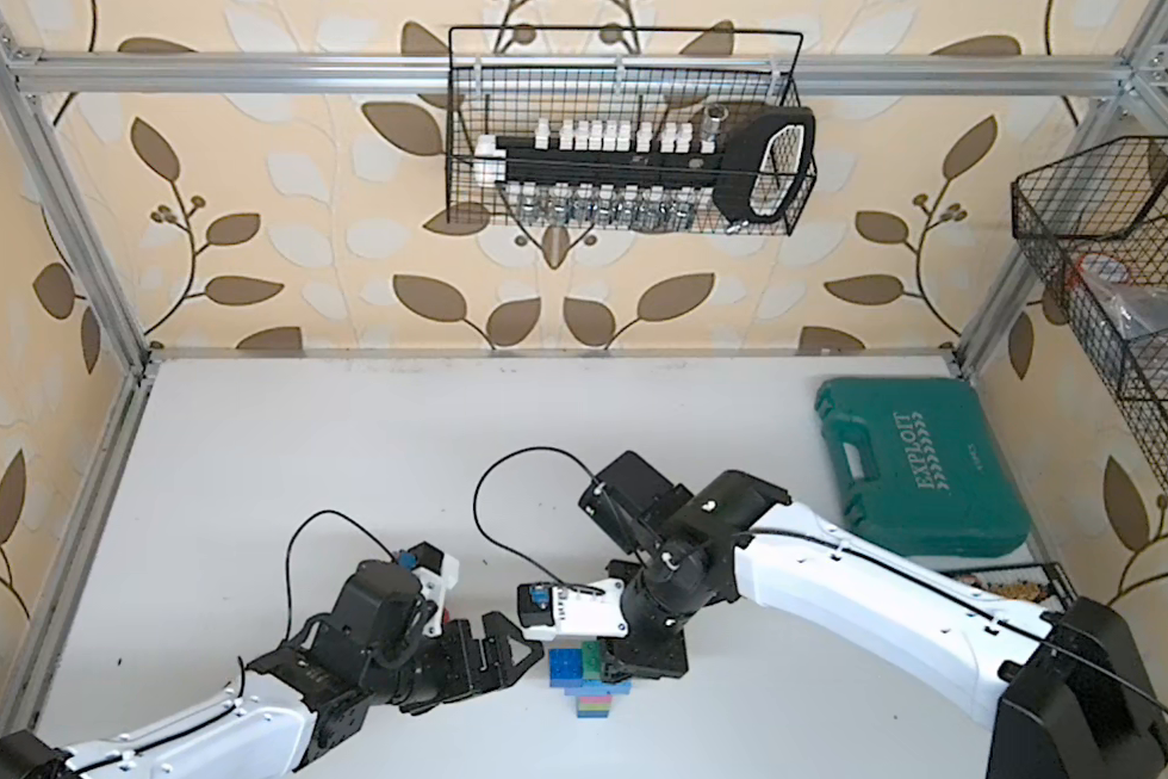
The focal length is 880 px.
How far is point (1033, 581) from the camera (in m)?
0.975
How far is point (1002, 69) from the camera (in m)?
0.929
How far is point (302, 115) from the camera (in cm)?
99.2
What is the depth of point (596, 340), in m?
1.245
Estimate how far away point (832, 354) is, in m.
1.249
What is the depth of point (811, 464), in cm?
111.0
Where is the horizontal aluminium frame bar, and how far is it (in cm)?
(416, 73), 92.4 cm
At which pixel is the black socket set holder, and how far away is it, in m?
(743, 164), 0.849 m
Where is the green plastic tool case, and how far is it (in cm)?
(923, 467), 103.7 cm
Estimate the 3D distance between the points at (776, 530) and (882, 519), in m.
0.517
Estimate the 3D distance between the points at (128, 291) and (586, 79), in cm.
67.9
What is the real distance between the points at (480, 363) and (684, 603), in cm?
61.9
